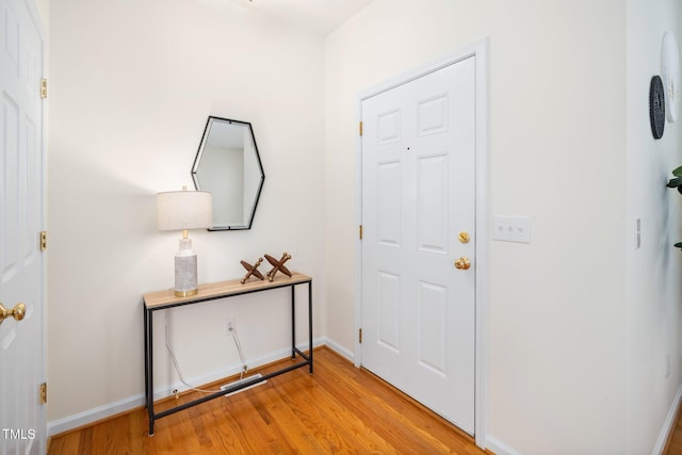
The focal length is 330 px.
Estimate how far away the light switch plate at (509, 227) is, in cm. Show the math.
Endpoints: (492, 230), (531, 230)
Physical size ~ 18.5 cm
Size in pixels = 531 - 492 = 39 px
Depth = focal length * physical size / size in pixels = 330 * 18.5 / 39 = 156.5 cm
